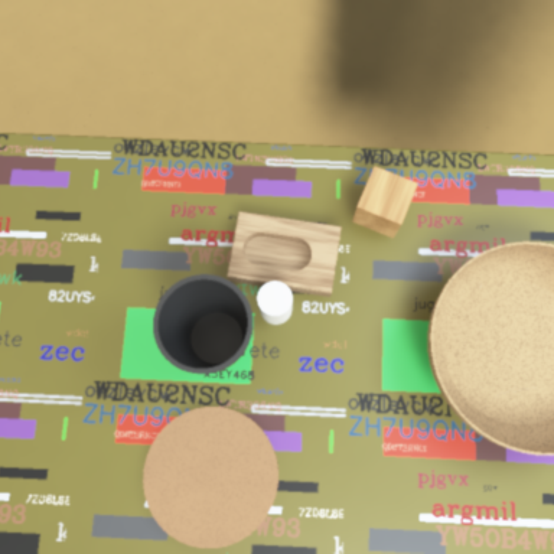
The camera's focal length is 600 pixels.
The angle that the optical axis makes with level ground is 77°.
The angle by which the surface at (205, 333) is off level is 0°.
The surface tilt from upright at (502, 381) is 90°.
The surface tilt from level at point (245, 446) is 0°.
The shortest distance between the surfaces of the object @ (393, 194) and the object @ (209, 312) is 11 centimeters.
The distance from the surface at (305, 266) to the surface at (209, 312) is 8 centimeters.
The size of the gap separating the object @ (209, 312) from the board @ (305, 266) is 2 centimeters.
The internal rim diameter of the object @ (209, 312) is 5 centimeters.
